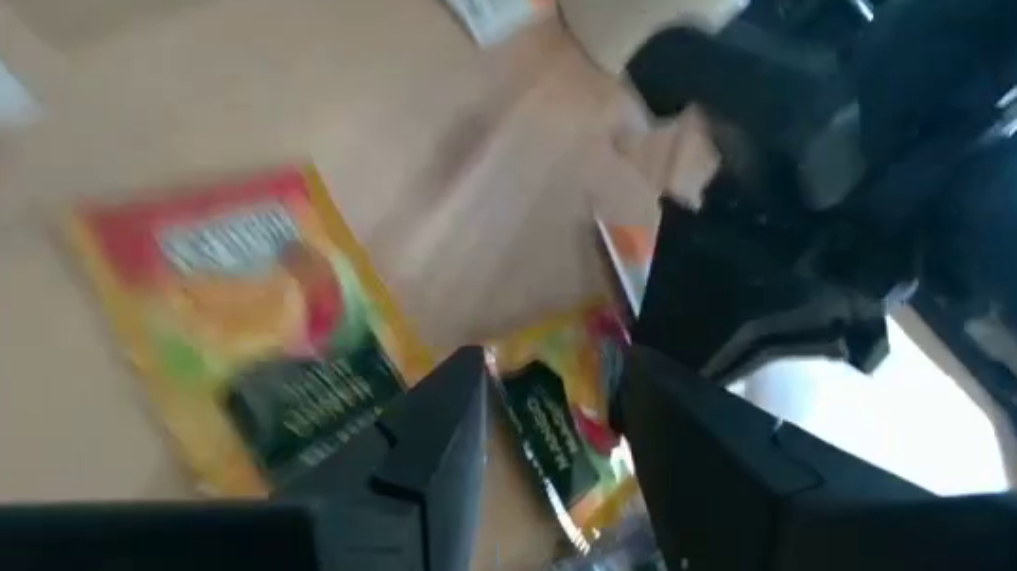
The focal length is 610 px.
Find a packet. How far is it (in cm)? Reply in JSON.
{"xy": [275, 348], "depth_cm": 15.2}
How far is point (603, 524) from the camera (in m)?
0.194
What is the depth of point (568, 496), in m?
0.191
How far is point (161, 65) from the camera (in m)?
0.168
